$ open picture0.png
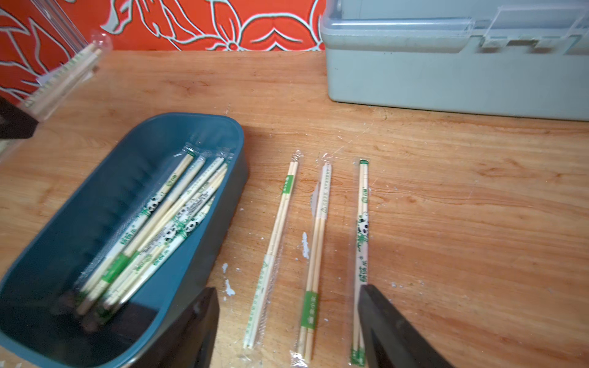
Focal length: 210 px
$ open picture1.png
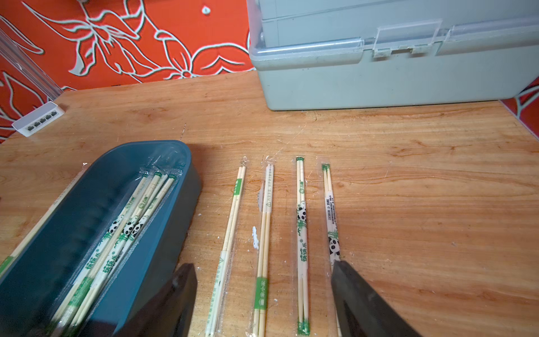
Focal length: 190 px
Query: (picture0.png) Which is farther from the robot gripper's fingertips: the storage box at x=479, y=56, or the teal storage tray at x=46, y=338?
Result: the storage box
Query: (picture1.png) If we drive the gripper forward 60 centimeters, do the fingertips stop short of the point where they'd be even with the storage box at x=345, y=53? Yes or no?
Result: no
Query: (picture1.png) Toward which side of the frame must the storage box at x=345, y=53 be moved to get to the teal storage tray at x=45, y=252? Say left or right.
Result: left
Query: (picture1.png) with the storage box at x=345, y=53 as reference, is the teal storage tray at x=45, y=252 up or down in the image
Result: down
